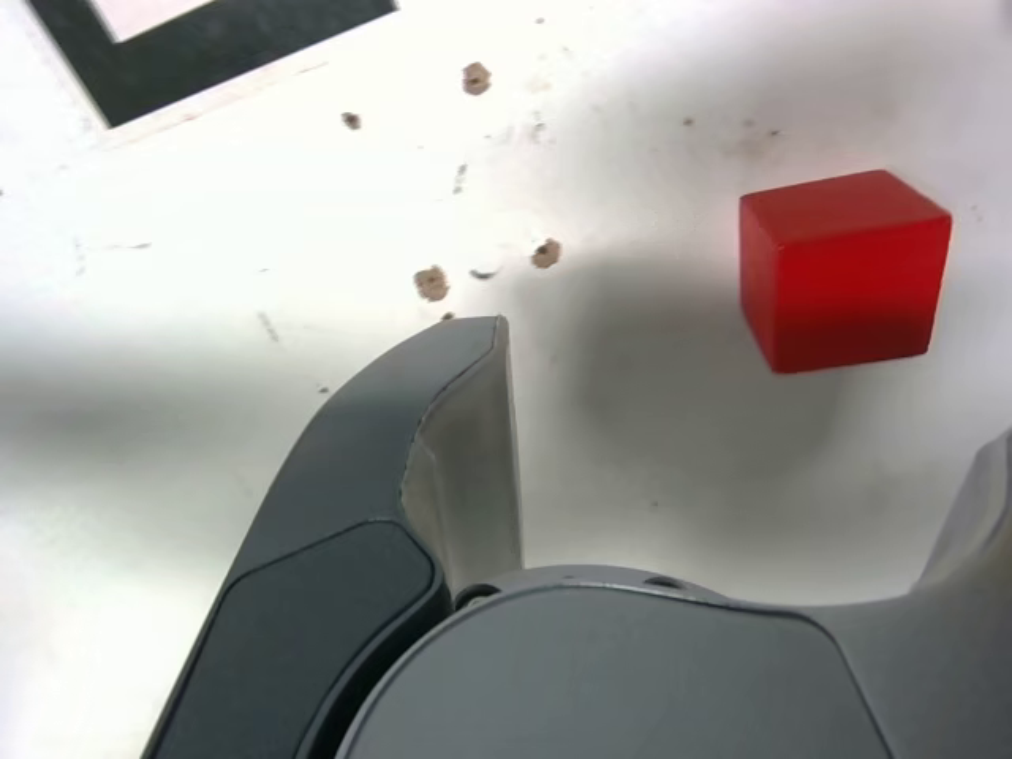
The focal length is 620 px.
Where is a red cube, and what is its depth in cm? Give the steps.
Location: (845, 252)
Opposite edges: (740, 285), (945, 255)
Apparent size = √((945 - 740)² + (285 - 255)²) = 207 px
Physical size ≈ 5.3 cm
Depth = focal length · physical size / apparent size = 620 · 5.3 / 207 = 15.9 cm
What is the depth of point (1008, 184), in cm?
17.6
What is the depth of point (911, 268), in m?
0.15
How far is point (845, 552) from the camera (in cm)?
26.6
